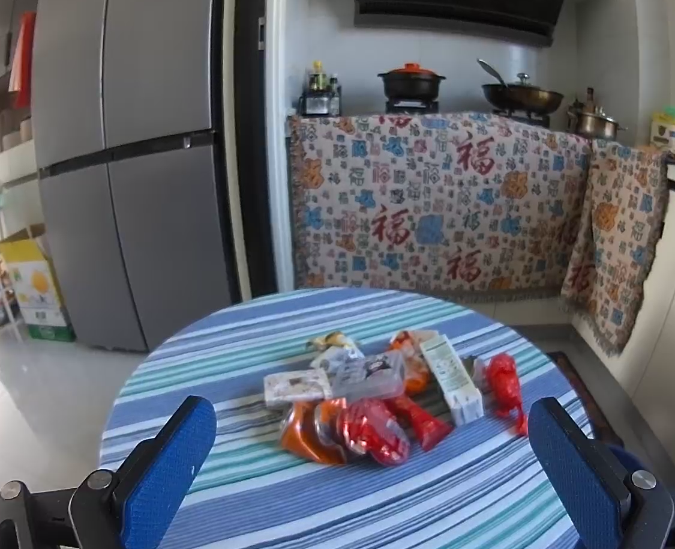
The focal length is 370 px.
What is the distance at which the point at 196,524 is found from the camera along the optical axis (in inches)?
11.72

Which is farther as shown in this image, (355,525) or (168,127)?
(168,127)

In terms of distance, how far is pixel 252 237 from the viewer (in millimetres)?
1087

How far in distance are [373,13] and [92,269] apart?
1.484 meters

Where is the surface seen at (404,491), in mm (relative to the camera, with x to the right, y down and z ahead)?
(67, 228, 340)

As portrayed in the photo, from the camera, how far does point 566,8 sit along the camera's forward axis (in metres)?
1.164

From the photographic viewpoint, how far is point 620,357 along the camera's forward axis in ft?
2.927

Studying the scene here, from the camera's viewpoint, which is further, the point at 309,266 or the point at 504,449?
the point at 309,266

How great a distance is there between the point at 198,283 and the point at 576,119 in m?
1.414

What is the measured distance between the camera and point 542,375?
497 mm

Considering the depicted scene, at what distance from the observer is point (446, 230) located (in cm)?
109.4

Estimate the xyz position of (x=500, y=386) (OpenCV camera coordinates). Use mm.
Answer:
(215, 148, 442)

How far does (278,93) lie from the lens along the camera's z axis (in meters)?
0.921

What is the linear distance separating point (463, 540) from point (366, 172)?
0.943 m

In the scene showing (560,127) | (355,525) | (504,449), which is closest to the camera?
(355,525)

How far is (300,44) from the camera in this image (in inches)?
44.72

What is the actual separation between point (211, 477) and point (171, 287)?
0.956 m

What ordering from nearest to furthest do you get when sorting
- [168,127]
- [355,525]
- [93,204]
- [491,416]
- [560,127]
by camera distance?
[355,525]
[491,416]
[168,127]
[93,204]
[560,127]

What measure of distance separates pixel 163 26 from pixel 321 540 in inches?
48.78

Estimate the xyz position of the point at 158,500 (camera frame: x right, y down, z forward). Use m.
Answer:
(-0.044, 0.052, 0.069)

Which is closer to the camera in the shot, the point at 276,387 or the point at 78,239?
the point at 276,387

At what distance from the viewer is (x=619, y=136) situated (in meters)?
1.046

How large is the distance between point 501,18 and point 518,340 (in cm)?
137.5
